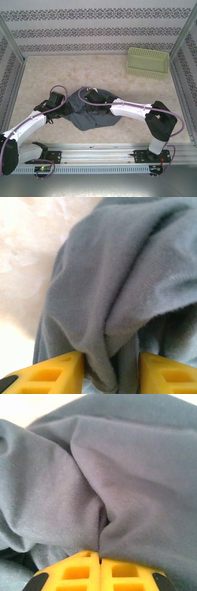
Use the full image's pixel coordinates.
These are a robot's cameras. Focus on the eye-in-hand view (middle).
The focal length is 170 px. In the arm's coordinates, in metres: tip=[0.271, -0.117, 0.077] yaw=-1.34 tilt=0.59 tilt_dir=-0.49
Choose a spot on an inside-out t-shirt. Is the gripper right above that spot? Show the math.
Inside-out t-shirt: pixel (146, 281)
Going straight down, the gripper lands at: (111, 359)
Offset right in the picture ≈ -0.002 m
Offset up in the picture ≈ 0.041 m
Picture right, in the arm's axes = (cos(yaw), sin(yaw)) = (cos(-1.34), sin(-1.34)) = (0.229, -0.973)
Picture up, in the arm's axes = (-sin(yaw), cos(yaw)) = (0.973, 0.229)
Move = offset right · picture right + offset up · picture up = -0.002 · (0.229, -0.973) + 0.041 · (0.973, 0.229) = (0.039, 0.011) m
Goal = tip + move = (0.271, -0.117) + (0.039, 0.011) = (0.310, -0.106) m
Distance to move = √(0.039² + 0.011²) = 0.041 m
Lined up (within 0.02 m)? 0.041 ≥ 0.02, so no
